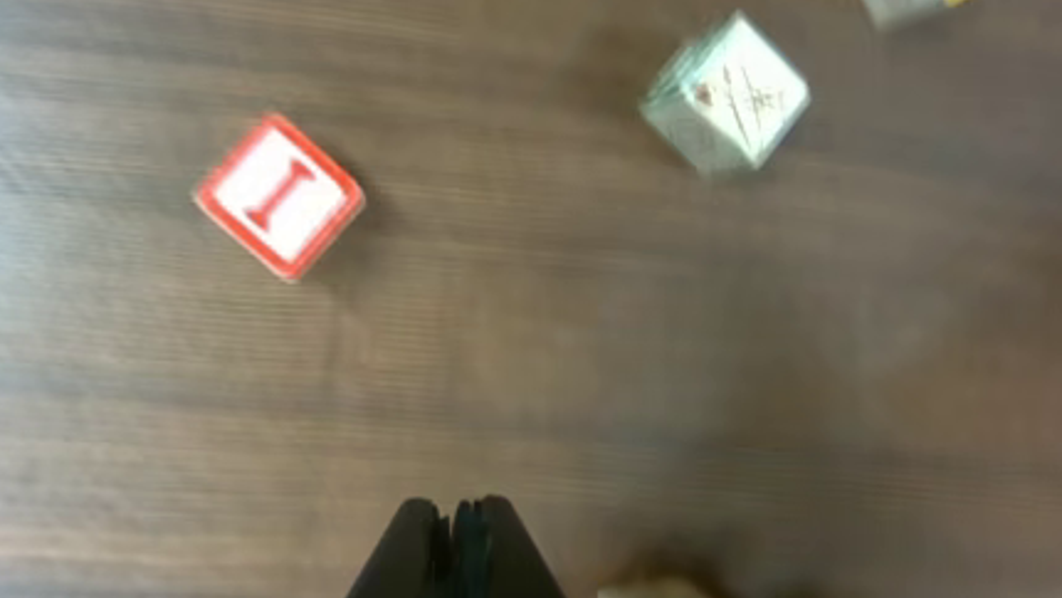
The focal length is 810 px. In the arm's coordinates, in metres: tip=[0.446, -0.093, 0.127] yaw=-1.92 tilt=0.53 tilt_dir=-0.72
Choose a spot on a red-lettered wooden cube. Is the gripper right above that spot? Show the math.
Red-lettered wooden cube: pixel (280, 196)
Going straight down, the gripper lands at: (355, 386)
Error right in the image ≈ -0.022 m
Error up in the image ≈ 0.052 m
Image right, in the arm's axes = (cos(yaw), sin(yaw)) = (cos(-1.92), sin(-1.92)) = (-0.342, -0.940)
Image up, in the arm's axes = (-sin(yaw), cos(yaw)) = (0.940, -0.342)
Move = error right · image right + error up · image up = -0.022 · (-0.342, -0.940) + 0.052 · (0.940, -0.342) = (0.056, 0.003) m
New position = tip + move = (0.446, -0.093) + (0.056, 0.003) = (0.502, -0.090) m
Length of the move = √(0.056² + 0.003²) = 0.056 m
Lined up (within 0.02 m)? 0.056 ≥ 0.02, so no
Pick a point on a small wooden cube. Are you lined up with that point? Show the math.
Small wooden cube: pixel (732, 95)
Going straight down, the gripper lands at: (355, 386)
Error right in the image ≈ 0.101 m
Error up in the image ≈ 0.083 m
Image right, in the arm's axes = (cos(yaw), sin(yaw)) = (cos(-1.92), sin(-1.92)) = (-0.342, -0.940)
Image up, in the arm's axes = (-sin(yaw), cos(yaw)) = (0.940, -0.342)
Move = error right · image right + error up · image up = 0.101 · (-0.342, -0.940) + 0.083 · (0.940, -0.342) = (0.043, -0.123) m
New position = tip + move = (0.446, -0.093) + (0.043, -0.123) = (0.489, -0.216) m
Length of the move = √(0.043² + (-0.123)²) = 0.130 m
Lined up (within 0.02 m)? 0.130 ≥ 0.02, so no
